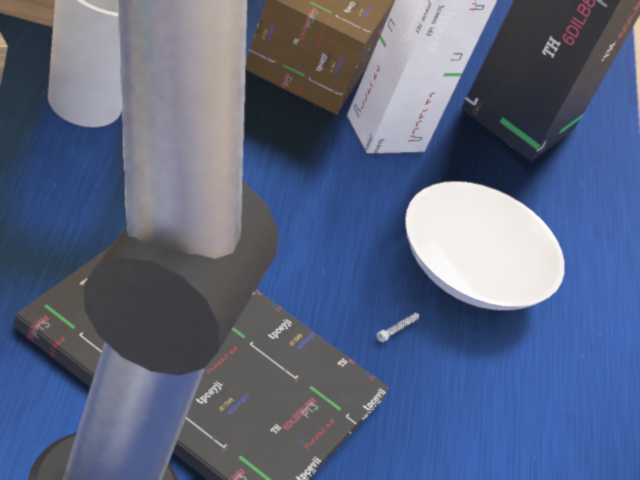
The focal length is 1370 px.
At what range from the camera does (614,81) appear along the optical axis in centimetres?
108.1

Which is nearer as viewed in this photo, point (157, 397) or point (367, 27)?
point (157, 397)

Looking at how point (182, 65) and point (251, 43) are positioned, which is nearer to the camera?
point (182, 65)

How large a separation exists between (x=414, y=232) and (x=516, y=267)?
74 mm

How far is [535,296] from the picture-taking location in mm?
849

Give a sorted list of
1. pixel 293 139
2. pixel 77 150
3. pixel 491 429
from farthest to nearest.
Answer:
pixel 293 139 → pixel 77 150 → pixel 491 429

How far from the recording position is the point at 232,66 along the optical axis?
0.461m

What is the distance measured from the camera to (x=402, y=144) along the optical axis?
0.929 meters

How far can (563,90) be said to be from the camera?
36.66 inches

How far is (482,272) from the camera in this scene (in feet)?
2.850

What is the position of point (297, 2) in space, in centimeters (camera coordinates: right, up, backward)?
(-1.5, 15.8, -90.9)

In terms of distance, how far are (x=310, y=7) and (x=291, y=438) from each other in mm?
320

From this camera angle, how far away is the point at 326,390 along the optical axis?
2.469 feet

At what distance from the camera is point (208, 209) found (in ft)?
1.611

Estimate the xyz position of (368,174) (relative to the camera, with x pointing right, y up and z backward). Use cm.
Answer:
(3.2, 4.3, -90.9)

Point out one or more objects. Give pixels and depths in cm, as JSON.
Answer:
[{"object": "bowl", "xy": [483, 246], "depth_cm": 88.7}]

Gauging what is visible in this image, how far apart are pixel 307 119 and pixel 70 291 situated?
0.249m

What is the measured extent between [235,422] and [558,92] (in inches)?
14.10
